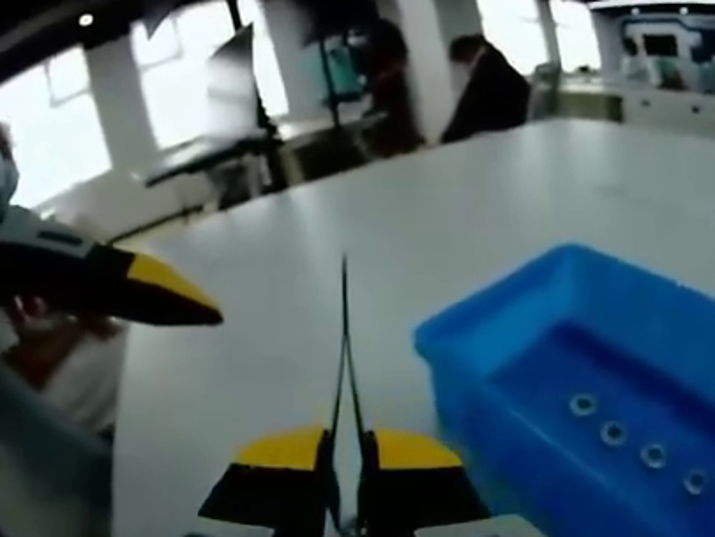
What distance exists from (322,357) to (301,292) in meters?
0.099

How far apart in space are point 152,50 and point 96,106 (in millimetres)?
833

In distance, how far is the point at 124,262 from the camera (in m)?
0.144

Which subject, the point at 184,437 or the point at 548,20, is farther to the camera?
the point at 548,20

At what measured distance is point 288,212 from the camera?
1.857 ft

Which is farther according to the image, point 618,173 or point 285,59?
point 285,59

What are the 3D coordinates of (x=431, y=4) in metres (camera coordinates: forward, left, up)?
(3.000, -0.773, 2.614)

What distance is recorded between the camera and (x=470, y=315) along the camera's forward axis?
6.81 inches

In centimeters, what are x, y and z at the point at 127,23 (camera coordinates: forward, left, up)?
(269.5, 235.5, 249.7)

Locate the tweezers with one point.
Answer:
(343,341)

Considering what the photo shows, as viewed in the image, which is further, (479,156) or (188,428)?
(479,156)

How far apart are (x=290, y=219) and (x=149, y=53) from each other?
3797mm

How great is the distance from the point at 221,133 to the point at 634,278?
902 millimetres

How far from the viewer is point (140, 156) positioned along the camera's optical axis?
3.282 metres

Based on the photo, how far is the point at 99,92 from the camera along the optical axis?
284.4 cm

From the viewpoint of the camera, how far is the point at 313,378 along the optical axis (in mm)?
226

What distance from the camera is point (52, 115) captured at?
2654 millimetres

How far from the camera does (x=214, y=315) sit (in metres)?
0.154
